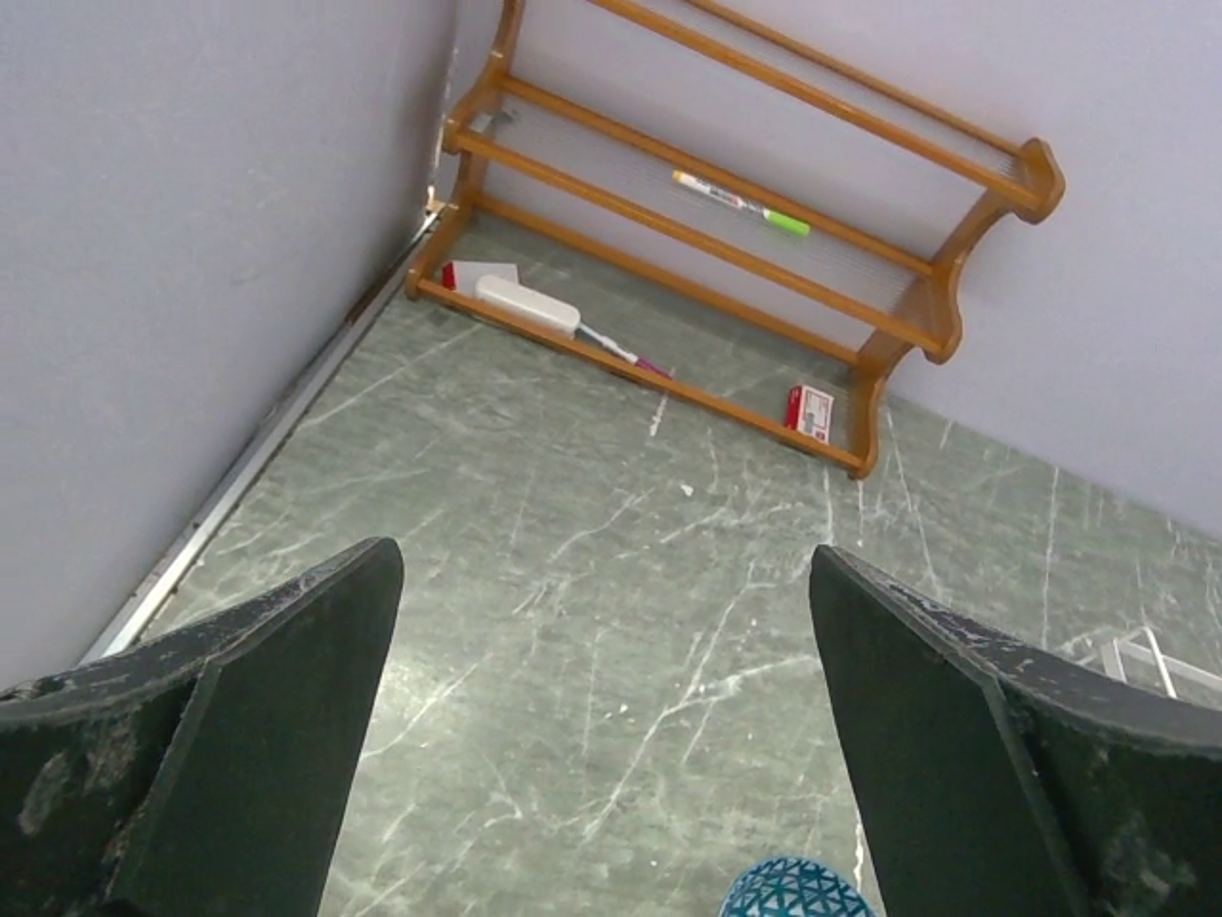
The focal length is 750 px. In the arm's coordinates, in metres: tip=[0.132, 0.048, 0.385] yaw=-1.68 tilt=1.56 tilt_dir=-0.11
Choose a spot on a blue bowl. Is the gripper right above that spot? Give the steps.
Blue bowl: pixel (799, 891)
Spot straight below the gripper: (396, 891)
Gap right in the image ≈ 0.235 m
Gap up in the image ≈ 0.010 m
Image right, in the arm's axes = (cos(yaw), sin(yaw)) = (cos(-1.68), sin(-1.68)) = (-0.109, -0.994)
Image up, in the arm's axes = (-sin(yaw), cos(yaw)) = (0.994, -0.109)
Move = gap right × image right + gap up × image up = 0.235 × (-0.109, -0.994) + 0.010 × (0.994, -0.109) = (-0.016, -0.235) m
New position = tip + move = (0.132, 0.048) + (-0.016, -0.235) = (0.116, -0.187) m
Distance to move = √((-0.016)² + (-0.235)²) = 0.236 m
Lined up (within 0.02 m)? 0.236 ≥ 0.02, so no
